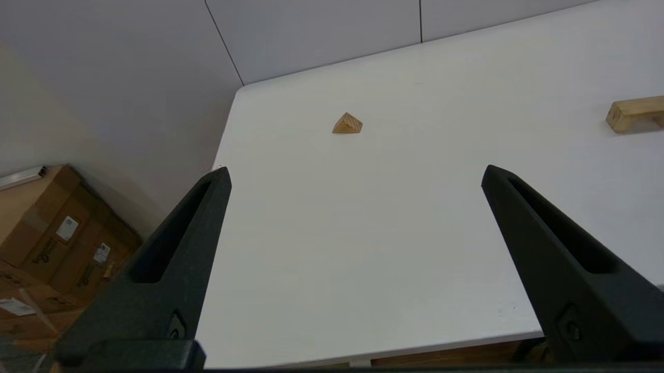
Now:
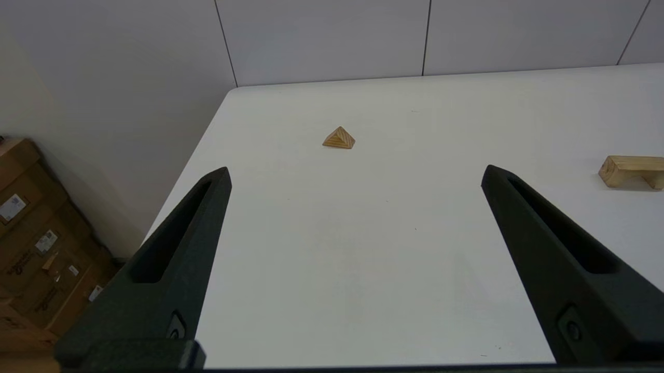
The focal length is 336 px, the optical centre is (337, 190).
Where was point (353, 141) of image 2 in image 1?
[360, 124]
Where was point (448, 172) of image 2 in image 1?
[455, 142]
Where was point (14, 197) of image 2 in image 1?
[67, 218]
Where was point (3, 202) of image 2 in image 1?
[60, 225]
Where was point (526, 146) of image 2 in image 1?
[531, 103]
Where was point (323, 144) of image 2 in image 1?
[333, 131]
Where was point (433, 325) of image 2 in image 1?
[451, 290]
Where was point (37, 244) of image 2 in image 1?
[95, 257]
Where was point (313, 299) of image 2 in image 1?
[342, 280]
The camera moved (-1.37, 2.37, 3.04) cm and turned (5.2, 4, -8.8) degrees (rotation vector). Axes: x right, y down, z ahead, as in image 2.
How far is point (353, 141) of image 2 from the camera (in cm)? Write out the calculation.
Same point in image 1: (360, 124)
Lens distortion: small
Without the rotation = (360, 124) rotated by (-5.2, -4, 8.8) degrees = (344, 158)
Shift in y = 158 - 141 = 17 px
Pixels from centre = 158 - 190 = -32 px
Depth = (focal length · move down - pixels from centre · move ahead) / shift = (336 · 2.37 - (-32) · 3.04) / 17 = (796.32 - (-97.28)) / 17 = 893.6 / 17 = 52.6 cm
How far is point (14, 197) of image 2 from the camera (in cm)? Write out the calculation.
Same point in image 1: (67, 218)
Lens distortion: small
Without the rotation = (67, 218) rotated by (-5.2, -4, 8.8) degrees = (21, 205)
Shift in y = 205 - 197 = 8 px, too small to triangulate
Depth by eye ≈ 83.8 cm
